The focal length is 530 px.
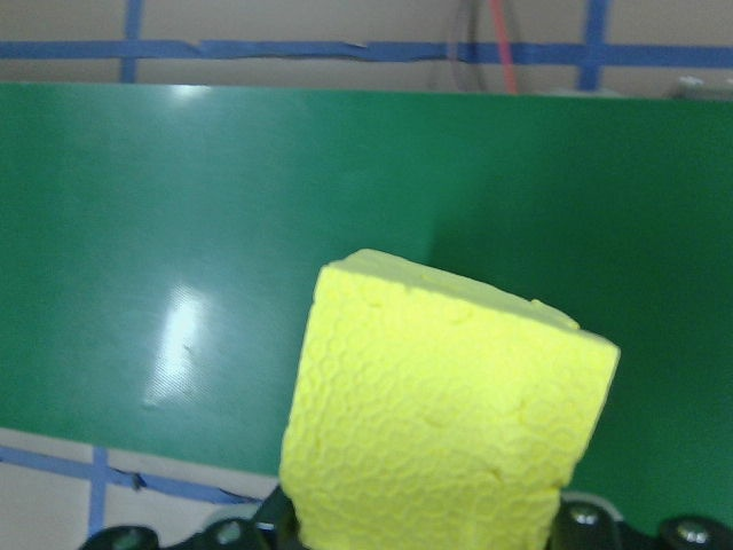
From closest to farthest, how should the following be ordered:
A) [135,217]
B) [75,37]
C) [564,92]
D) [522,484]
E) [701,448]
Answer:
[522,484] → [701,448] → [135,217] → [564,92] → [75,37]

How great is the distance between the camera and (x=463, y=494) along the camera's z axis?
110mm

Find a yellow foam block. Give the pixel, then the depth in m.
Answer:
[441, 414], 0.110 m

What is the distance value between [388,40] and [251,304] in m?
0.150

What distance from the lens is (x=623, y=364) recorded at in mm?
180

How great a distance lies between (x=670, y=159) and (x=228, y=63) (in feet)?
0.709

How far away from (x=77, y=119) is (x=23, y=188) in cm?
3.9

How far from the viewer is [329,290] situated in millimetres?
115

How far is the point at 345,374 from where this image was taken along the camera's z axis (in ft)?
0.375

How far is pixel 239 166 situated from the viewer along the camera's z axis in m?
0.205

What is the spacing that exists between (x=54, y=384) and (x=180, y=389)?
0.059m

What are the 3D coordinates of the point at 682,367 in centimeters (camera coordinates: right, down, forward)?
(10.4, 3.1, 17.7)

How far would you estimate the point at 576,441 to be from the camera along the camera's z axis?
108 mm

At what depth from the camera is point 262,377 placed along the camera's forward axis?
0.675 feet

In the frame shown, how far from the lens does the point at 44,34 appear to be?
30.1cm

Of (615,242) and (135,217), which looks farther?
(135,217)

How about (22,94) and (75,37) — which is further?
(75,37)

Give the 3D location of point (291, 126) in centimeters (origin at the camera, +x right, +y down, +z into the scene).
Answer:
(-3.0, -5.6, 19.9)
